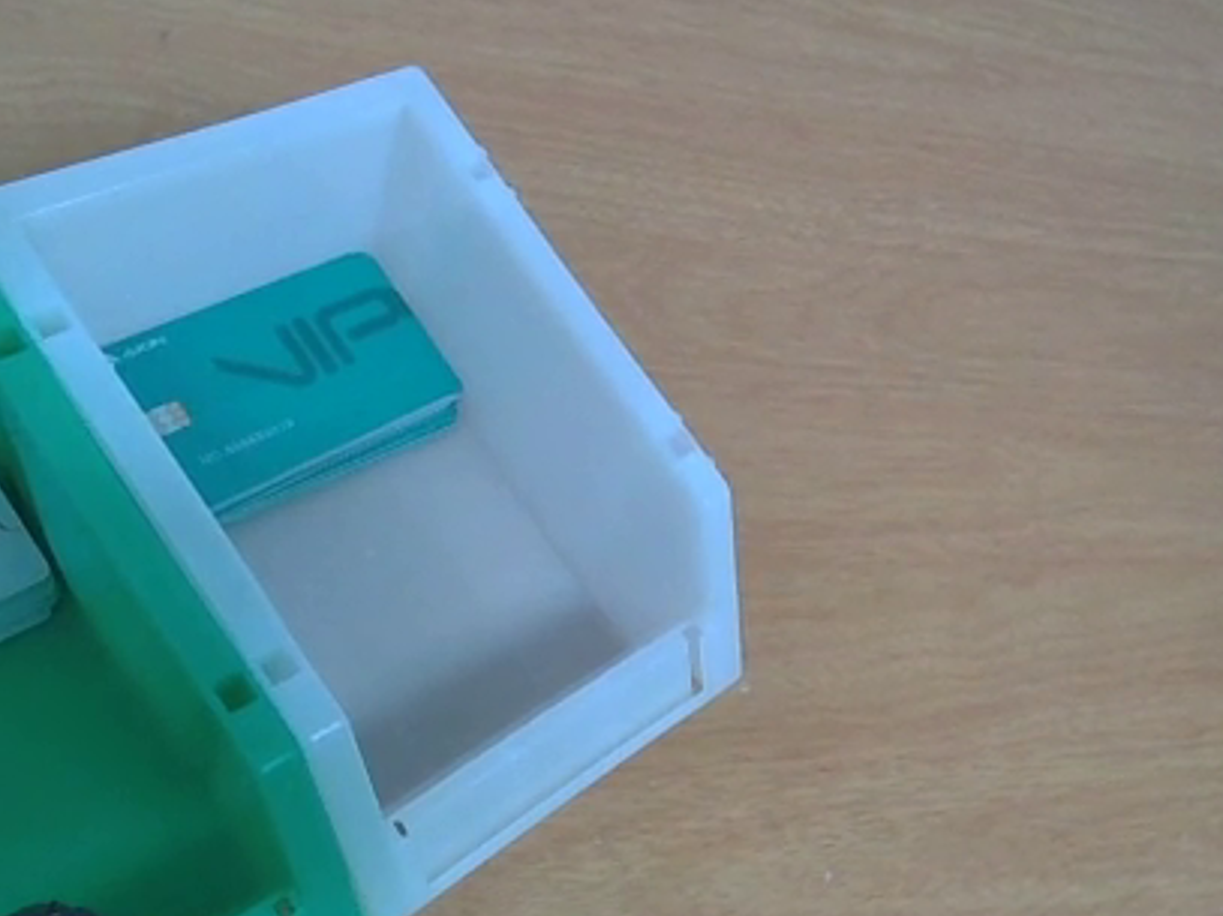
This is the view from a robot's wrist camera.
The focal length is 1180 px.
Dragging the teal card at <301, 376> to the left in the image: toward the centre or away from the centre?
=> Away from the centre
After a horizontal flip of this frame, like a selfie preview, where would the teal card at <301, 376> appear: left or right?
=> Right
